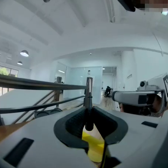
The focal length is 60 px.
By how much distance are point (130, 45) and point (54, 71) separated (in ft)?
13.197

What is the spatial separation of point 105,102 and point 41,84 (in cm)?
417.0

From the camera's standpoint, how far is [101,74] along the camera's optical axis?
3.689m

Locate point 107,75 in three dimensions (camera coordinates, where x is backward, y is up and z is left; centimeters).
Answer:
(-487.8, 78.8, -224.3)

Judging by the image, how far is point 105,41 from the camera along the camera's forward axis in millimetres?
1538

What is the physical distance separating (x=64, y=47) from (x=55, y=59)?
904mm

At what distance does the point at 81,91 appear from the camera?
3.934 meters

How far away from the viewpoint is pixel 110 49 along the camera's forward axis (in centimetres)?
153.7

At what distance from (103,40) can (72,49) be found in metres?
1.332

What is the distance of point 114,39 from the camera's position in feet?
4.611

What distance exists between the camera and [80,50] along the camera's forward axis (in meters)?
1.962

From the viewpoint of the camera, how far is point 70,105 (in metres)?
3.225

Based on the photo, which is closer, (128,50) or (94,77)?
(128,50)

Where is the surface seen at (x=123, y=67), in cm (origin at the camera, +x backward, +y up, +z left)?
(-270.0, 95.8, -229.7)

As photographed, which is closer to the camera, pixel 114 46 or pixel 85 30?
pixel 114 46

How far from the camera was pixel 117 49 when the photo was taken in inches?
58.30

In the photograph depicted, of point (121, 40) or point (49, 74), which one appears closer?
point (121, 40)

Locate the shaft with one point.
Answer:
(89, 107)
